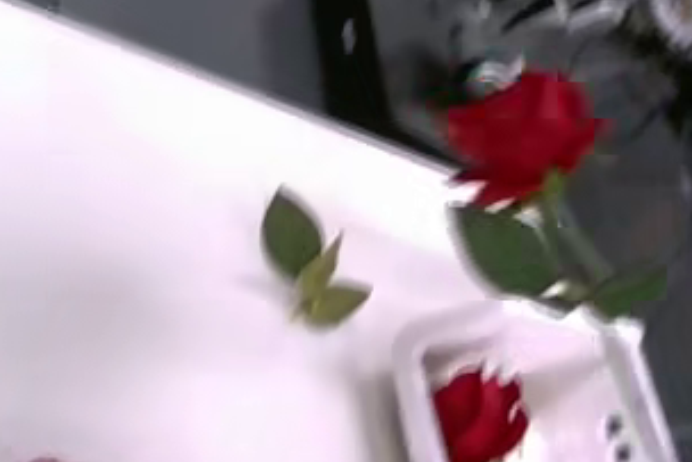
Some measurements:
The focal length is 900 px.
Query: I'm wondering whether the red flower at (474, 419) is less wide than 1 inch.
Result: nope
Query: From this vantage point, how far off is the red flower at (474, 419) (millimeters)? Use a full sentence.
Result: The red flower at (474, 419) appears at a camera distance of 637 millimeters.
